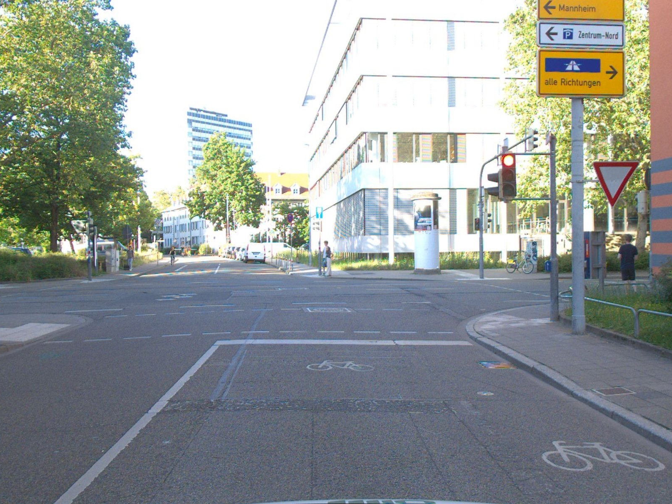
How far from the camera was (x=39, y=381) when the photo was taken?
8621mm

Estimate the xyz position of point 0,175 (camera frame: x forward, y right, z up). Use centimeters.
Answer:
(3440, -1692, 366)

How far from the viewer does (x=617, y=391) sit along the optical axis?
7.28 metres

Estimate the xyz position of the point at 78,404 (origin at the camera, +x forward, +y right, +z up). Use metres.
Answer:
(7.10, -2.67, -1.51)

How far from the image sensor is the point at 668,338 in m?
9.39

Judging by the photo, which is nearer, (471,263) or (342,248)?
(471,263)

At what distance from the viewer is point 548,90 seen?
11.1 meters

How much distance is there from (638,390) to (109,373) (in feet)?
20.9

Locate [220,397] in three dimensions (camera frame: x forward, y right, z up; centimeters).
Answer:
(713, -121, -145)

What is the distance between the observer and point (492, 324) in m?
13.5

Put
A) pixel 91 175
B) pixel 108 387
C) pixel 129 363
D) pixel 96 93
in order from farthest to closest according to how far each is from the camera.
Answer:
pixel 91 175
pixel 96 93
pixel 129 363
pixel 108 387

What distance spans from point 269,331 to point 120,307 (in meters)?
7.47

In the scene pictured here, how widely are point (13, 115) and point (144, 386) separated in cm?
3408

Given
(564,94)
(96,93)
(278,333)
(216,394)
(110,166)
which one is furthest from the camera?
(110,166)

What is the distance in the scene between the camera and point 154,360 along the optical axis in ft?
31.8

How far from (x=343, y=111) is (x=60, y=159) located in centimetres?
2555

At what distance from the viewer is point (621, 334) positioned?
1029 centimetres

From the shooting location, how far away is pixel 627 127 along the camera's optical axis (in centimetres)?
3268

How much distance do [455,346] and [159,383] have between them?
5000 millimetres

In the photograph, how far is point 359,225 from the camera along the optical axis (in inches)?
1955

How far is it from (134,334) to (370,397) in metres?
7.12

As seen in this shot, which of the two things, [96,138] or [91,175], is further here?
[91,175]

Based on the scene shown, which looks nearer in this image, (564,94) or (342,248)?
(564,94)
